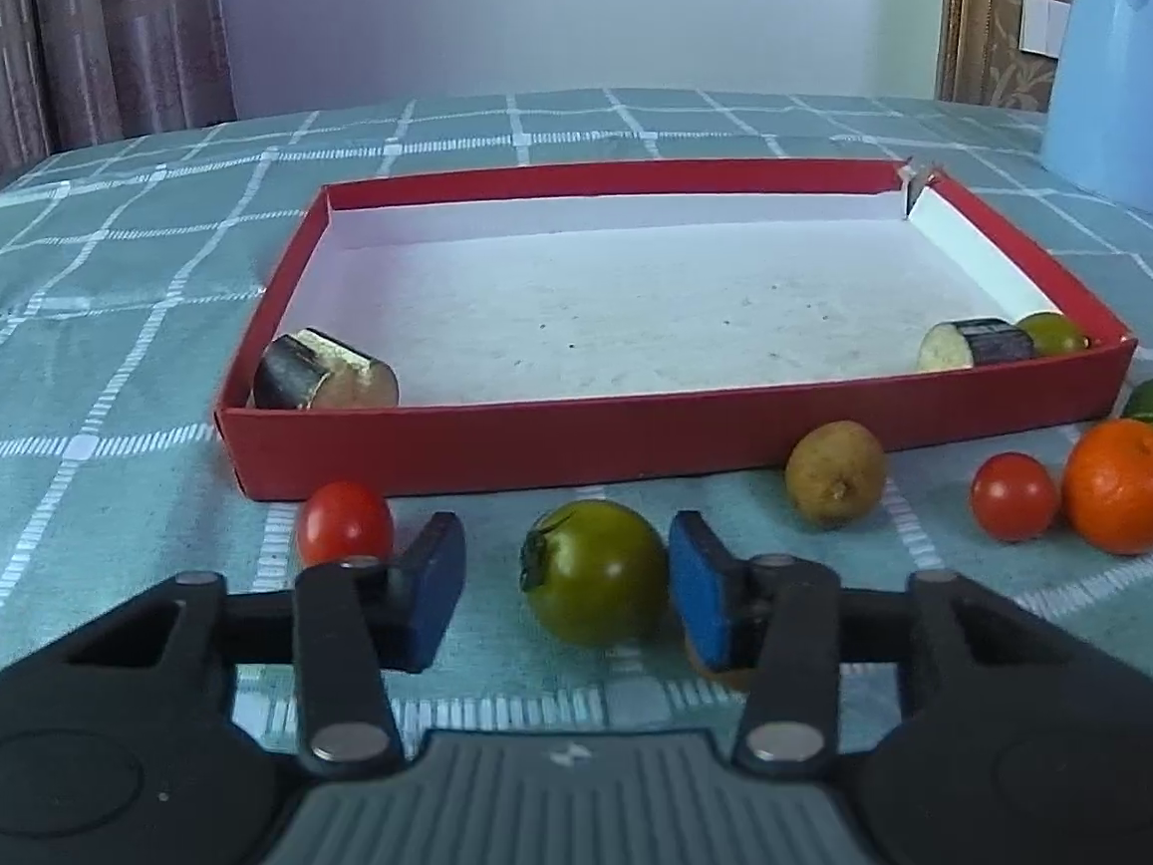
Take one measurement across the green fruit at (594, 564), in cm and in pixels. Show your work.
True size ~ 3.3 cm
Endpoints: (594, 500), (594, 647)
Apparent size = 647 - 500 = 147 px
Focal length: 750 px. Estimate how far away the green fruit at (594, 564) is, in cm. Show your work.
Depth = focal length * true size / apparent size = 750 * 3.3 / 147 = 16.8 cm
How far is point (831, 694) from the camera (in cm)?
6.7
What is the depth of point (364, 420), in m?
0.188
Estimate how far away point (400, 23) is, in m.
1.131
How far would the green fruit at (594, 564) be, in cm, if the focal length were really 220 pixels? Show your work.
Depth = focal length * true size / apparent size = 220 * 3.3 / 147 = 4.9 cm
